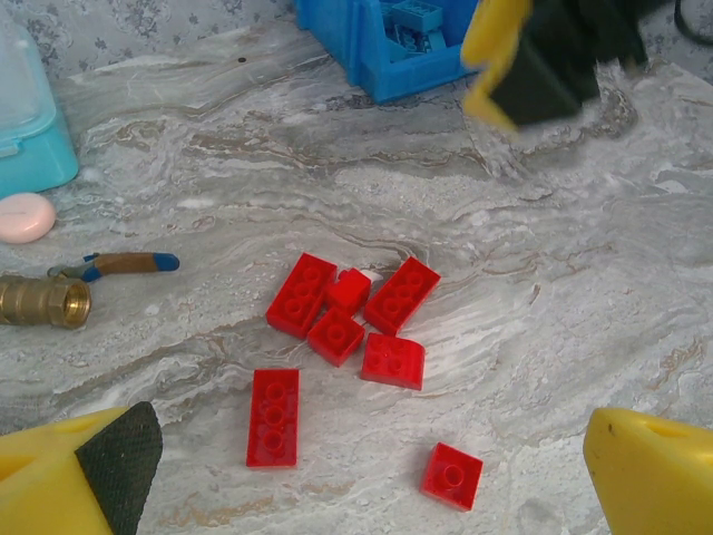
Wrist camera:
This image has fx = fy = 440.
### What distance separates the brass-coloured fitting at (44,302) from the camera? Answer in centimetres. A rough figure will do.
about 31 centimetres

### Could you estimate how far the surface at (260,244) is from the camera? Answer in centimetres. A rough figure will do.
about 39 centimetres

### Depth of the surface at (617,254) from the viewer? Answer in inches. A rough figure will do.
about 17 inches

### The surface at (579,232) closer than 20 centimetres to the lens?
no

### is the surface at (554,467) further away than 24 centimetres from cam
yes

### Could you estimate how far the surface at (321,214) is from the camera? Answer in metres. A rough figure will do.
about 0.42 metres

